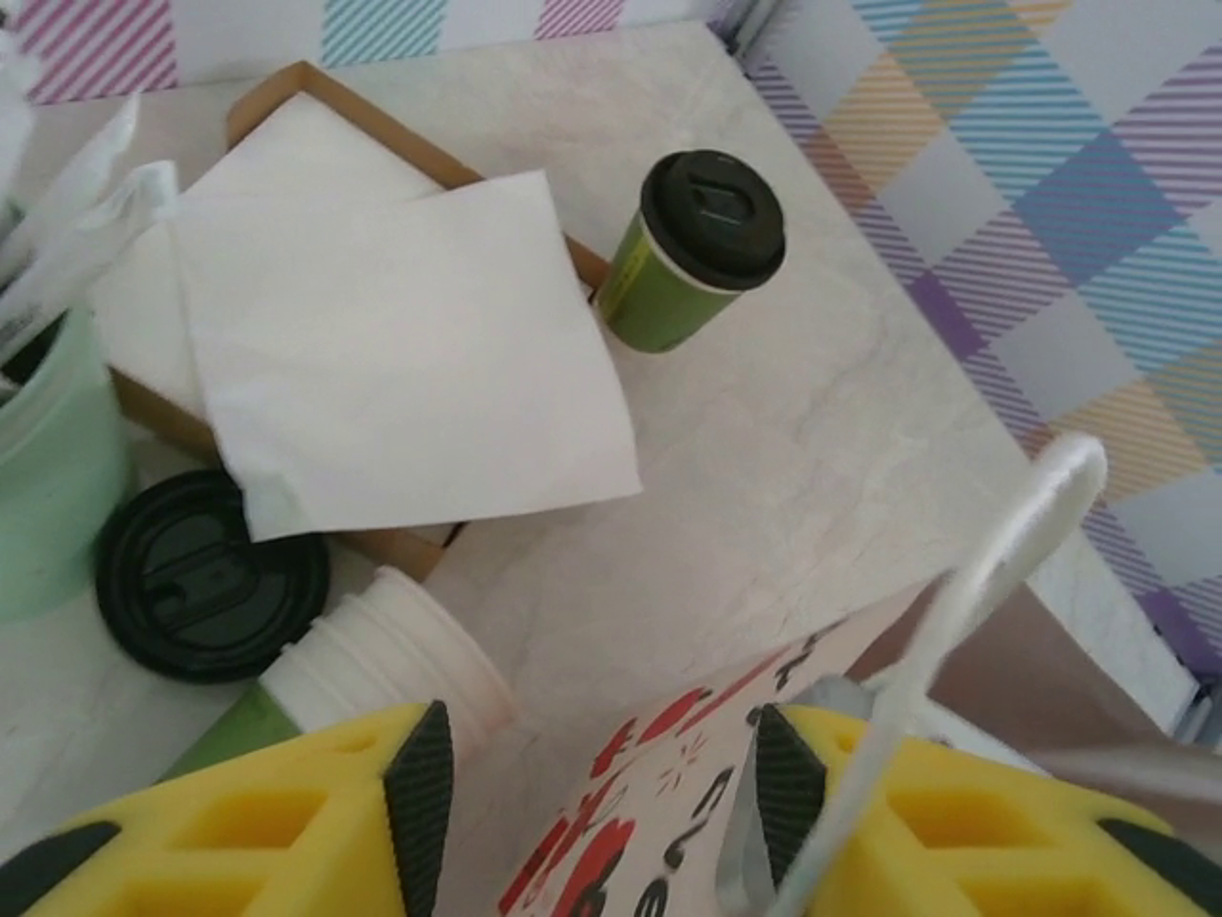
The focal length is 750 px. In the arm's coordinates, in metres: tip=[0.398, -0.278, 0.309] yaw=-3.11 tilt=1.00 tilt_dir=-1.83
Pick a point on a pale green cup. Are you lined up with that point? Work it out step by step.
Pale green cup: at (48, 461)
Going straight down, the gripper lands at: (339, 824)
Gap right in the image ~ -0.115 m
Gap up in the image ~ 0.098 m
Image right, in the arm's axes = (cos(yaw), sin(yaw)) = (cos(-3.11), sin(-3.11)) = (-1.000, -0.032)
Image up, in the arm's axes = (-sin(yaw), cos(yaw)) = (0.032, -1.000)
Move = gap right * image right + gap up * image up = -0.115 * (-1.000, -0.032) + 0.098 * (0.032, -1.000) = (0.118, -0.094) m
Goal = tip + move = (0.398, -0.278) + (0.118, -0.094) = (0.516, -0.372) m
Distance to move = sqrt(0.118**2 + (-0.094)**2) = 0.151 m
Lined up (within 0.02 m)? 0.151 >= 0.02, so no
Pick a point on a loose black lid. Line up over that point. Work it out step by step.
Loose black lid: at (201, 575)
Going straight down, the gripper lands at: (339, 824)
Gap right in the image ~ -0.074 m
Gap up in the image ~ 0.095 m
Image right, in the arm's axes = (cos(yaw), sin(yaw)) = (cos(-3.11), sin(-3.11)) = (-1.000, -0.032)
Image up, in the arm's axes = (-sin(yaw), cos(yaw)) = (0.032, -1.000)
Move = gap right * image right + gap up * image up = -0.074 * (-1.000, -0.032) + 0.095 * (0.032, -1.000) = (0.077, -0.093) m
Goal = tip + move = (0.398, -0.278) + (0.077, -0.093) = (0.475, -0.371) m
Distance to move = sqrt(0.077**2 + (-0.093)**2) = 0.121 m
Lined up already (within 0.02 m)? 0.121 >= 0.02, so no
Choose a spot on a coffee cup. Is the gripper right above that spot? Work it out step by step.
Coffee cup: at (697, 251)
Going straight down, the gripper lands at: (339, 824)
Gap right in the image ~ 0.126 m
Gap up in the image ~ 0.265 m
Image right, in the arm's axes = (cos(yaw), sin(yaw)) = (cos(-3.11), sin(-3.11)) = (-1.000, -0.032)
Image up, in the arm's axes = (-sin(yaw), cos(yaw)) = (0.032, -1.000)
Move = gap right * image right + gap up * image up = 0.126 * (-1.000, -0.032) + 0.265 * (0.032, -1.000) = (-0.118, -0.269) m
Goal = tip + move = (0.398, -0.278) + (-0.118, -0.269) = (0.280, -0.547) m
Distance to move = sqrt((-0.118)**2 + (-0.269)**2) = 0.294 m
Lined up (within 0.02 m)? 0.294 >= 0.02, so no
